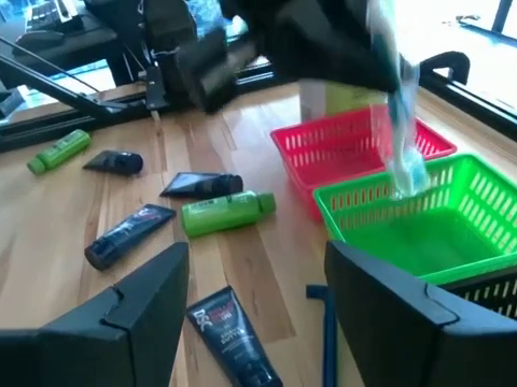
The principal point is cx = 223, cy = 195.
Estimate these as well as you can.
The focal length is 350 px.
<question>Where would the green bottle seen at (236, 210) be in the camera's coordinate system (x right, y down, z forward)? Give x, y, z in cm.</question>
<answer>(0.6, 1.6, 35.5)</answer>
